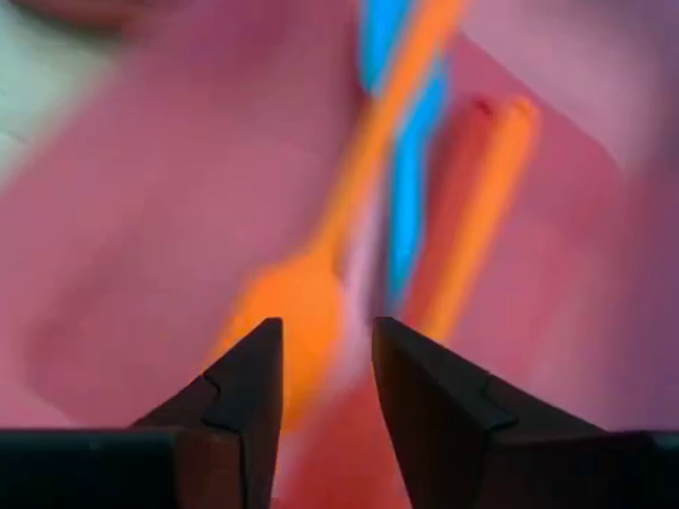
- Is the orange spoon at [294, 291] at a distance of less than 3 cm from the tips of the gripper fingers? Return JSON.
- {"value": false}
